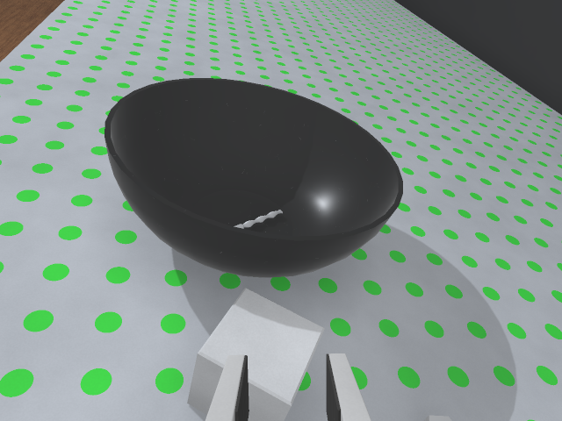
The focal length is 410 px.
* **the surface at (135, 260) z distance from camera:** 24.9 cm
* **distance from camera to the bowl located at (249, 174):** 33.5 cm
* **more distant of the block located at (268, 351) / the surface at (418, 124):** The surface at (418, 124)
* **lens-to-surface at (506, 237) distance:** 37.2 cm
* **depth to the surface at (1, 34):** 223.0 cm
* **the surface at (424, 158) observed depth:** 46.3 cm
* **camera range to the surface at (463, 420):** 21.7 cm
